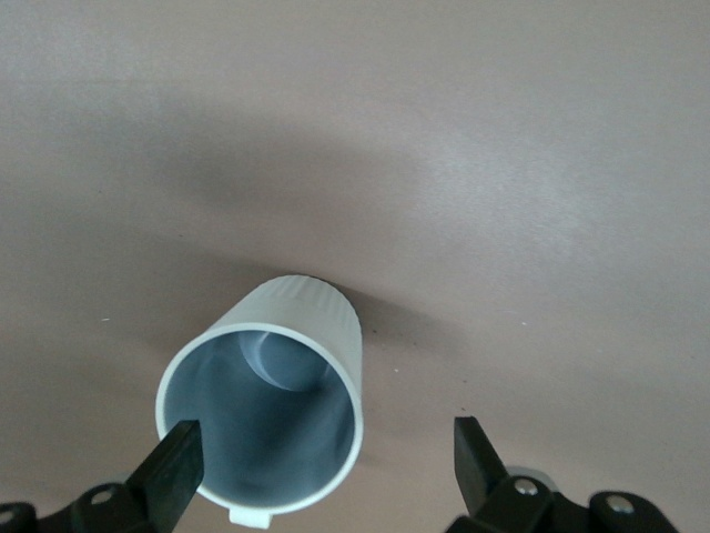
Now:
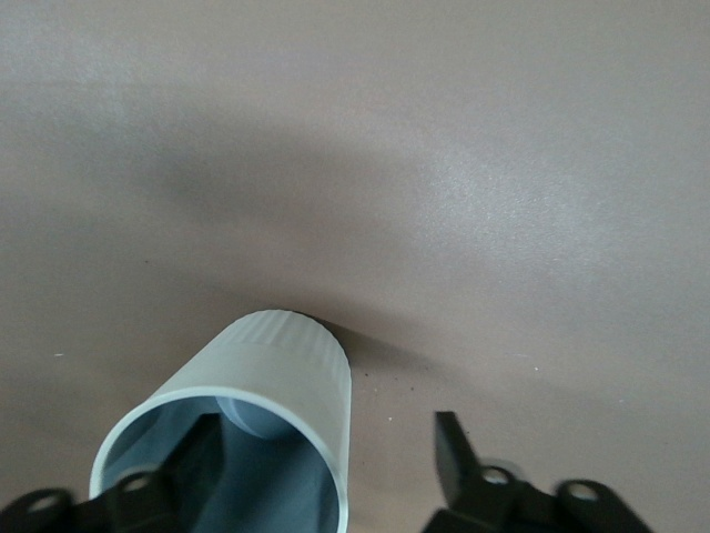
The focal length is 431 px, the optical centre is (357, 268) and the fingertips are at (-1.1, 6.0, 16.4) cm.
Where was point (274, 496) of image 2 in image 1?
[297, 430]
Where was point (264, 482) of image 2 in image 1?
[288, 420]
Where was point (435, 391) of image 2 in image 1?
[436, 346]
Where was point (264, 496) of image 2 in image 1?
[288, 431]
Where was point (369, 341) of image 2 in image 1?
[377, 301]
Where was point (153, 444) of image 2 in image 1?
[195, 391]
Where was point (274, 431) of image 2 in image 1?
[295, 382]
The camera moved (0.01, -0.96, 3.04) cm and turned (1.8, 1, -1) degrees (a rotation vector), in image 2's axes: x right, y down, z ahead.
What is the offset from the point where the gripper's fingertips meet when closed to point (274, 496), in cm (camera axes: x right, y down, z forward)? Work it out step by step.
Match in image 1: (297, 430)
Lens distortion: small
With the camera's turn undone = (297, 430) rotated by (-1.8, -1, 1) degrees = (286, 445)
Parallax in y = 445 - 496 = -51 px
Pixels from centre = 445 - 268 = 177 px
Depth = (focal length * move down - pixels from centre * move ahead) / parallax = (431 * (-0.96) - 177 * 3.04) / (-51) = (-413.76 - 538.08) / (-51) = -951.84 / (-51) = 18.7 cm
Right of the camera = (x - centre x) * depth / focal length = (274 - 357) * 18.7 / 431 = -3.6 cm
Down from the camera = (y - centre y) * depth / focal length = (496 - 268) * 18.7 / 431 = 9.9 cm
From the fingertips = (right, down, depth) - fingertips = (-3.6, 9.9, 18.7) - (-1.1, 6.0, 16.4) = (-2.5, 3.9, 2.3) cm
Is that point where the fingertips would close? no
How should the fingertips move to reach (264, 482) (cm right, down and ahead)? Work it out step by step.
Match in image 1: (288, 420)
Lens distortion: small
With the camera's turn undone = (288, 420) rotated by (-1.8, -1, 1) degrees = (277, 435)
Parallax in y = 435 - 482 = -47 px
Pixels from centre = 435 - 268 = 167 px
Depth = (focal length * move down - pixels from centre * move ahead) / parallax = (431 * (-0.96) - 167 * 3.04) / (-47) = (-413.76 - 507.68) / (-47) = -921.44 / (-47) = 19.6 cm
Right of the camera = (x - centre x) * depth / focal length = (264 - 357) * 19.6 / 431 = -4.2 cm
Down from the camera = (y - centre y) * depth / focal length = (482 - 268) * 19.6 / 431 = 9.7 cm
From the fingertips = (right, down, depth) - fingertips = (-4.2, 9.7, 19.6) - (-1.1, 6.0, 16.4) = (-3.1, 3.7, 3.2) cm
Is that point where the fingertips would close? no
